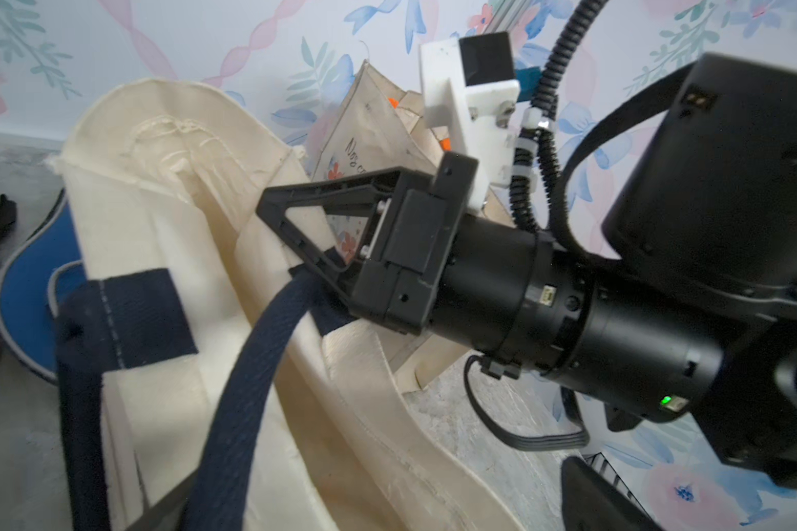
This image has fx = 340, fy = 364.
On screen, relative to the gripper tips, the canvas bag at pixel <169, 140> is higher.
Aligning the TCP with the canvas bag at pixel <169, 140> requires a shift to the left.
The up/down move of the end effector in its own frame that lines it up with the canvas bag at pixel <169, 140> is 2.6 in up.
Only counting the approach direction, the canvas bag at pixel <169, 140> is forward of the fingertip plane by 5.3 in.
